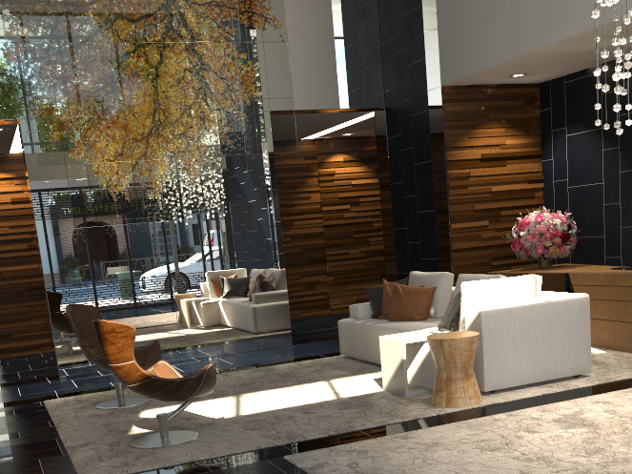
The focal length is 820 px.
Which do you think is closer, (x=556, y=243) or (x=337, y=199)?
(x=556, y=243)

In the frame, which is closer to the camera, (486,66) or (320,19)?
(486,66)

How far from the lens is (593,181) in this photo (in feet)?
30.1

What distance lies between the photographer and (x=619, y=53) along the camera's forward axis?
4.83 meters

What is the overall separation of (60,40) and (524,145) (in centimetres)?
515

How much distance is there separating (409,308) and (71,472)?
391cm

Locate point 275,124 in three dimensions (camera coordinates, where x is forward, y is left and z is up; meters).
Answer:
(9.24, 0.43, 1.17)

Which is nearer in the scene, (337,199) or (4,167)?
(4,167)

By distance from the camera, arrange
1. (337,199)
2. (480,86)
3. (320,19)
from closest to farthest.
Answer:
(480,86) → (320,19) → (337,199)

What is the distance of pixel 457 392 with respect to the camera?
591 cm

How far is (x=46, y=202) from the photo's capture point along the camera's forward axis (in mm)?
9195

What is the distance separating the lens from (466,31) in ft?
29.5

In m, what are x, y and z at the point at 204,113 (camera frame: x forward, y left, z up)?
(8.94, 1.15, 1.24)

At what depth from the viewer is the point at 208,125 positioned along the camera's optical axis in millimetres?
8955

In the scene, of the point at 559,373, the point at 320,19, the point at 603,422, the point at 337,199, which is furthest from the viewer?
the point at 337,199

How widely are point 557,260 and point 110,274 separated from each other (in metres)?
5.18

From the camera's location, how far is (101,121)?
855 centimetres

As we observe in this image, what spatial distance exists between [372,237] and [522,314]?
7.63 metres

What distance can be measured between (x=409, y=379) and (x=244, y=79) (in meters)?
3.93

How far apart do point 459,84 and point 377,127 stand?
1.69 metres

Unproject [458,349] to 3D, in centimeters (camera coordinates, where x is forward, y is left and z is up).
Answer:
(591, -103, -81)

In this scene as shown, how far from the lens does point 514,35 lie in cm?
824

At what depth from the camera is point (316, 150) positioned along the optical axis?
13560 mm
